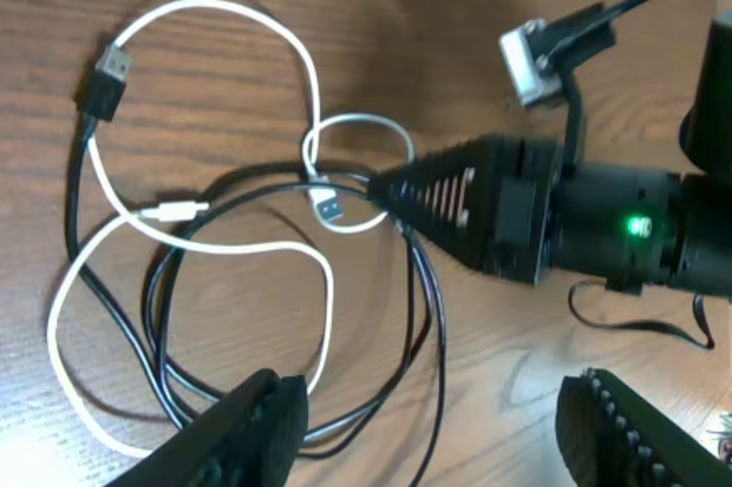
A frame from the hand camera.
hand lateral shift for the plug located at [104, 81]: left 150 mm
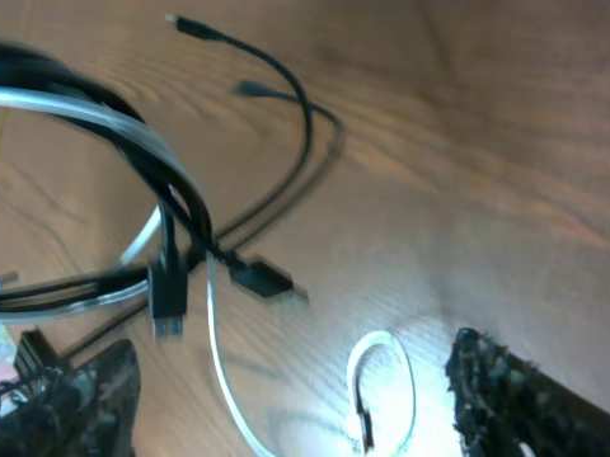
hand lateral shift for the plug located at [167, 271]: left 49 mm
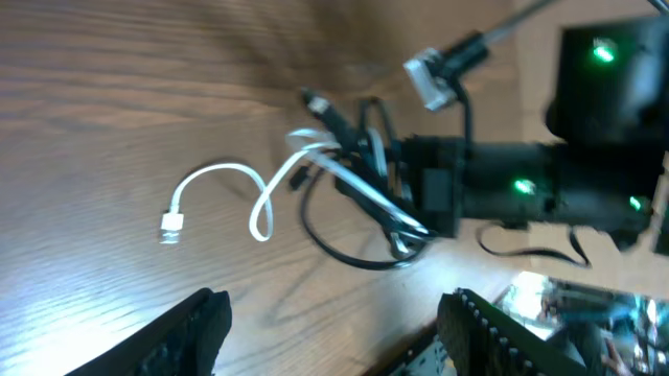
hand lateral shift for the plug located at [172, 218]: left 149 mm
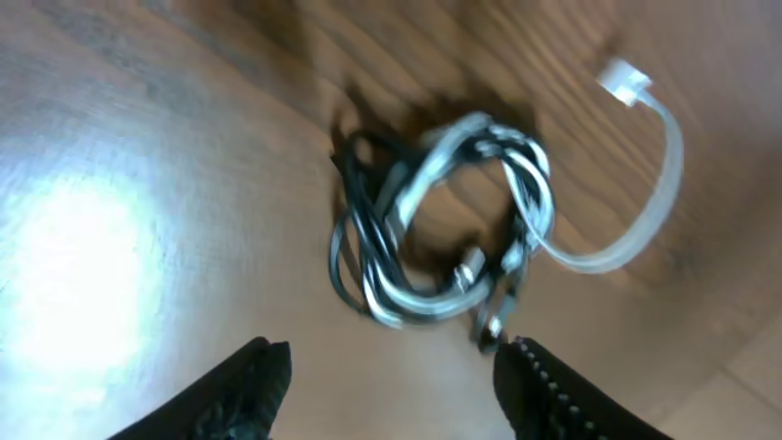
hand lateral shift for the white plug: right 120 mm
